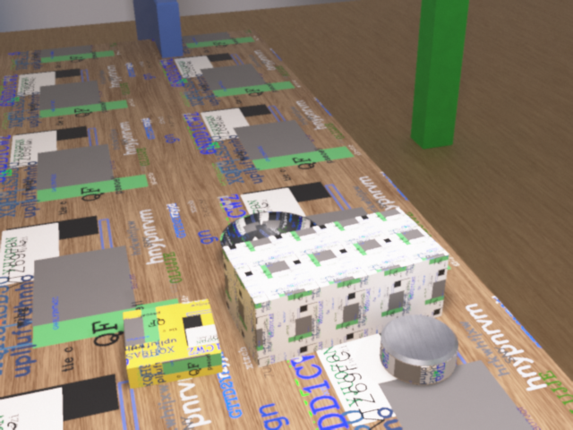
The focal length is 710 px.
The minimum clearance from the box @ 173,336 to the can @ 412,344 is 0.176 m.
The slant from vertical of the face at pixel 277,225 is 37°.
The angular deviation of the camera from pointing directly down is 59°.
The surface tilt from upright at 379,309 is 0°.
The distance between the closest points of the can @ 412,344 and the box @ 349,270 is 0.015 m.
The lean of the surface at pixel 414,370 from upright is 0°.
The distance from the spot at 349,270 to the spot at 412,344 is 0.106 m.
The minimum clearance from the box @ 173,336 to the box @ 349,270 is 0.025 m.
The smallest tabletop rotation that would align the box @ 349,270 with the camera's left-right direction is 22°.
